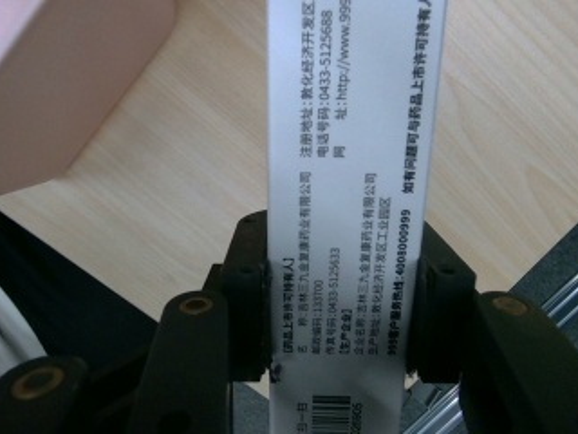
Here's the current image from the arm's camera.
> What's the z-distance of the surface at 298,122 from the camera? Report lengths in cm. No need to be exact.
It's roughly 7 cm from the lens.
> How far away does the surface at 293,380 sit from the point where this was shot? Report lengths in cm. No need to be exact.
9 cm.
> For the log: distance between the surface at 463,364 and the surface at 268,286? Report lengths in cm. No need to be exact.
Straight line: 4 cm.
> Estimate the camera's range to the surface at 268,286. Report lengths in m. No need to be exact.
0.08 m or so.
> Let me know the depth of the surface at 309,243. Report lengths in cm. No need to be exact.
Roughly 8 cm from the viewpoint.
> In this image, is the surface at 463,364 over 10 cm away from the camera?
no
